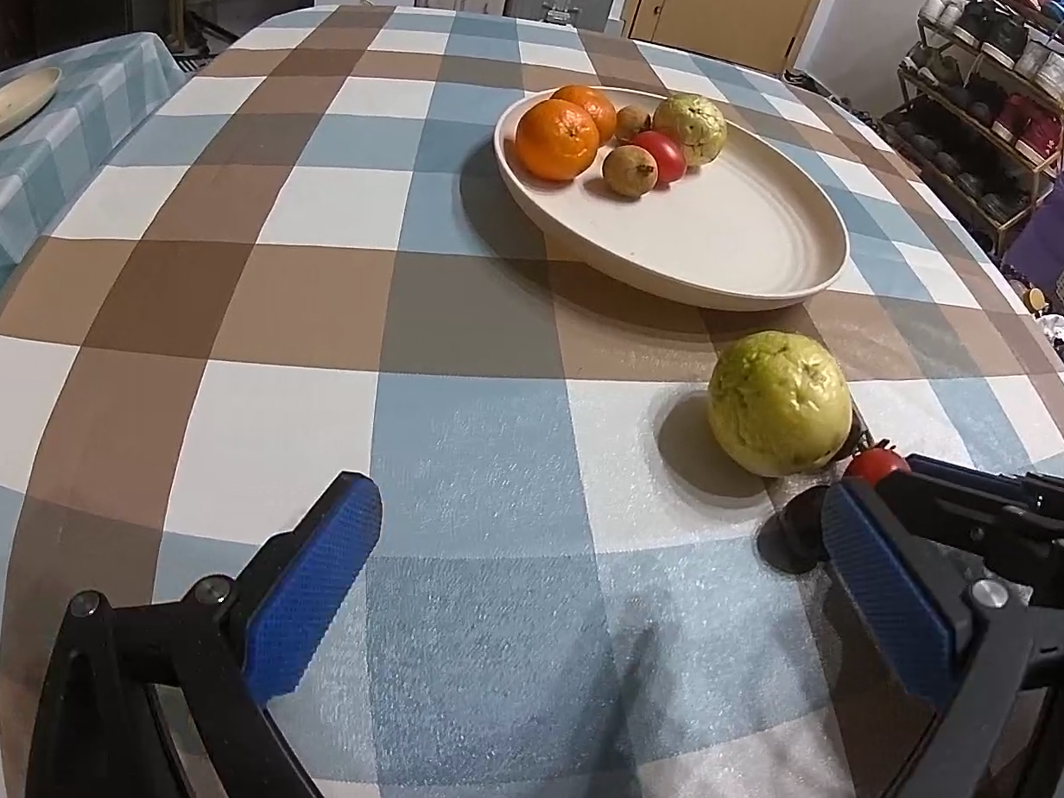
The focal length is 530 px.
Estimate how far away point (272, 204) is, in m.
0.21
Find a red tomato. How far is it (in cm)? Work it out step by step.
Pixel: (665, 150)
Edge pixels: (645, 131), (680, 178)
Size in pixels = sqrt((680 - 645)**2 + (178 - 131)**2) = 59 px
Actual size ~ 3.3 cm
Distance = focal length * actual size / size in pixels = 530 * 3.3 / 59 = 29.6 cm
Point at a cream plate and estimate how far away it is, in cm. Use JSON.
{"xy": [742, 232], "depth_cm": 28.5}
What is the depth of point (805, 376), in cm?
15.1
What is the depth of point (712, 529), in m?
0.16
